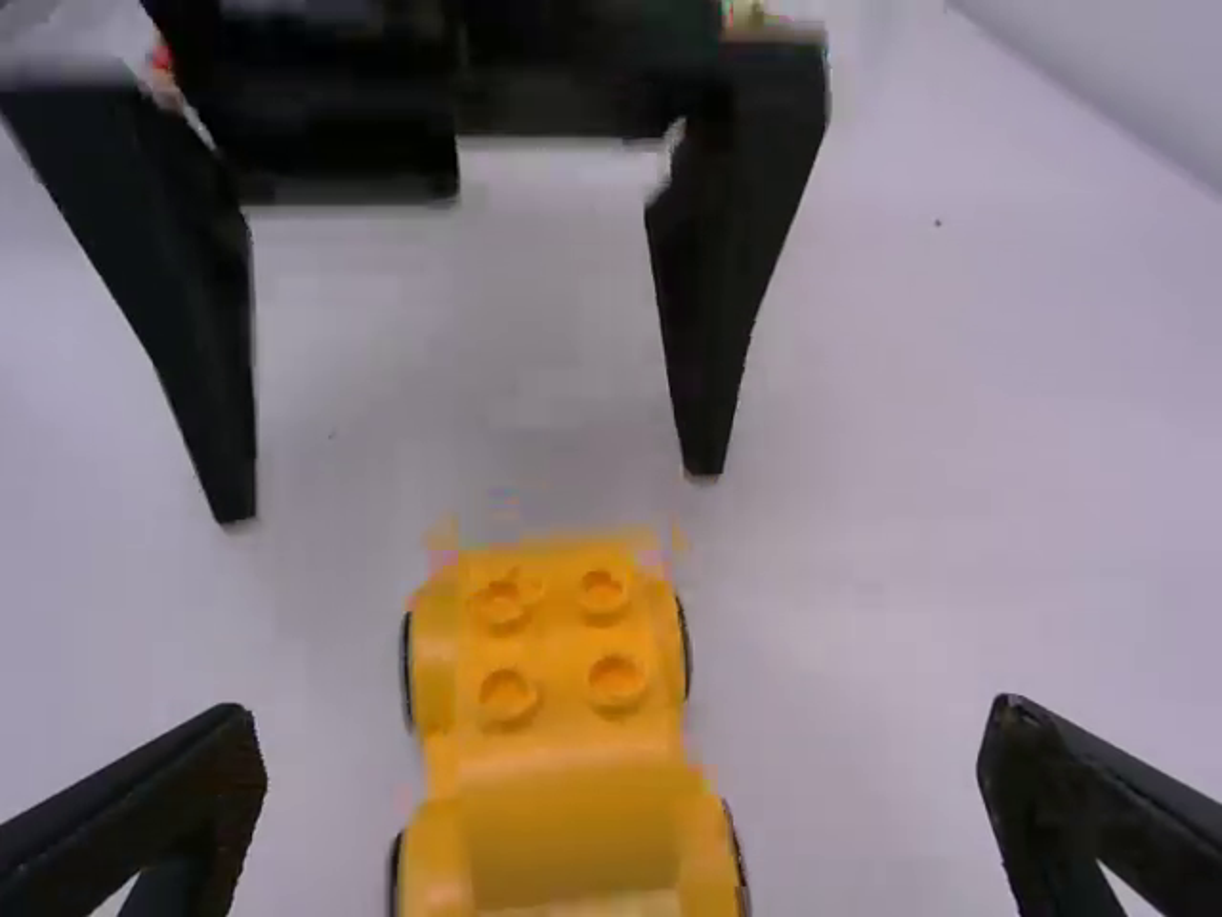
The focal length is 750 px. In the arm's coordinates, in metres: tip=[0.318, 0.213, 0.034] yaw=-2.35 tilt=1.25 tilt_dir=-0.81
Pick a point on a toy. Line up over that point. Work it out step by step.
Toy: at (569, 807)
Going straight down, the gripper lands at: (607, 807)
Offset right in the picture ≈ -0.005 m
Offset up in the picture ≈ 0.001 m
Picture right, in the arm's axes = (cos(yaw), sin(yaw)) = (cos(-2.35), sin(-2.35)) = (-0.703, -0.711)
Picture up, in the arm's axes = (-sin(yaw), cos(yaw)) = (0.711, -0.703)
Move = offset right · picture right + offset up · picture up = -0.005 · (-0.703, -0.711) + 0.001 · (0.711, -0.703) = (0.004, 0.003) m
Goal = tip + move = (0.318, 0.213) + (0.004, 0.003) = (0.322, 0.216) m
Distance to move = √(0.004² + 0.003²) = 0.005 m
Lined up before the move (within 0.02 m)? 0.005 < 0.02, so yes
